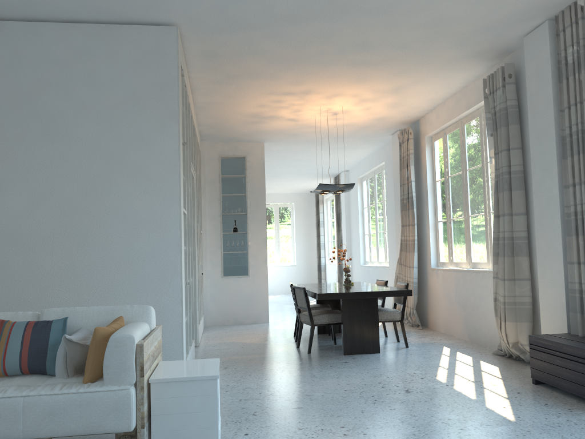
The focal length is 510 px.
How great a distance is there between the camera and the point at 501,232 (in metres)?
5.20

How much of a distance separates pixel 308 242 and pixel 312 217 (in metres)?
0.83

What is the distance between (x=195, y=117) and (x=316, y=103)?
5.67 ft

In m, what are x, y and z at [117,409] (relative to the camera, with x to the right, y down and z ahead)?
(-0.90, 0.94, 2.59)

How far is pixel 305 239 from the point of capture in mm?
16411

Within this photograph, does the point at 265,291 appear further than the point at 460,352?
Yes

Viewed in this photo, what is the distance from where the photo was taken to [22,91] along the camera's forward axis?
4.27 metres

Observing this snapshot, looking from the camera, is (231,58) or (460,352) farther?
(460,352)

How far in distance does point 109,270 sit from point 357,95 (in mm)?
3974

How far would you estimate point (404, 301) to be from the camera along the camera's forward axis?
6.19 m

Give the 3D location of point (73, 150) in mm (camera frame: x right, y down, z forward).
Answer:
(-1854, -642, 4287)

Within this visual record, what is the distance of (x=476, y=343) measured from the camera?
247 inches

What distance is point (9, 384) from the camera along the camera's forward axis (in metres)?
2.77

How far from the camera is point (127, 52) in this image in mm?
4402

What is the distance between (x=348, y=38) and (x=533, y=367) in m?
3.42

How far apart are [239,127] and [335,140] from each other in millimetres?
1975

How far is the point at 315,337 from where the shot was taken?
23.5 ft

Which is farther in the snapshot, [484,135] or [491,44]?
[484,135]

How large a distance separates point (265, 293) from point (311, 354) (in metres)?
3.16

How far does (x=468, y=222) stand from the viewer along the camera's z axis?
6.64 m

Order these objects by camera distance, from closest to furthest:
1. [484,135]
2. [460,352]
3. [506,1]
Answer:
1. [506,1]
2. [460,352]
3. [484,135]

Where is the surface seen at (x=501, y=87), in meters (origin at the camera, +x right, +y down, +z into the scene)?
(2.18, -1.44, 5.28)

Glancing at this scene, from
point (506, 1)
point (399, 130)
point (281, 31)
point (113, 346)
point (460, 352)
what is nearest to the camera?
point (113, 346)
